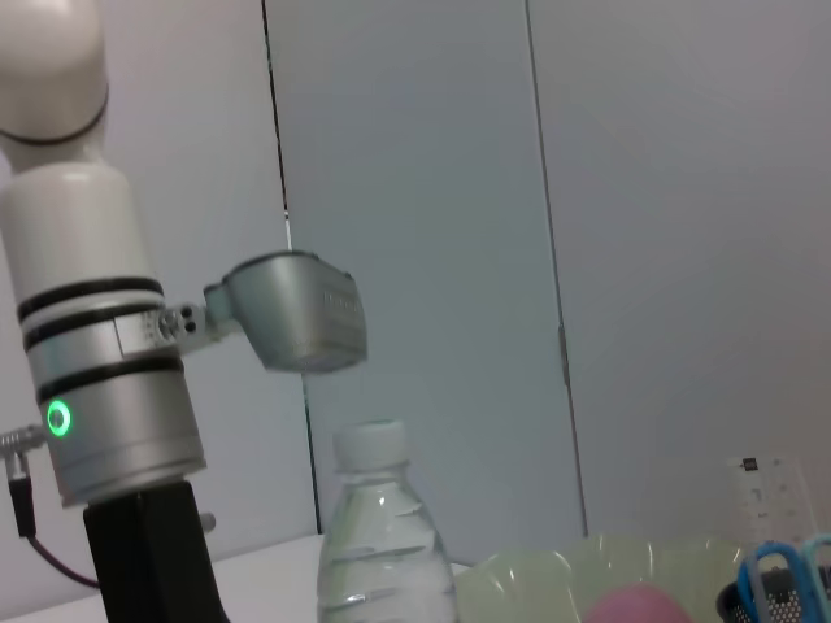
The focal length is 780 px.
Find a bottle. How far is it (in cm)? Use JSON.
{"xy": [384, 571], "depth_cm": 32.0}
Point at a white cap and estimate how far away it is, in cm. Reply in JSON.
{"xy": [370, 447], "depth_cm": 32.7}
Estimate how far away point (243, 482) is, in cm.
86.8
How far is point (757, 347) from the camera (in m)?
0.501
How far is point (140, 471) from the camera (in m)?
0.308
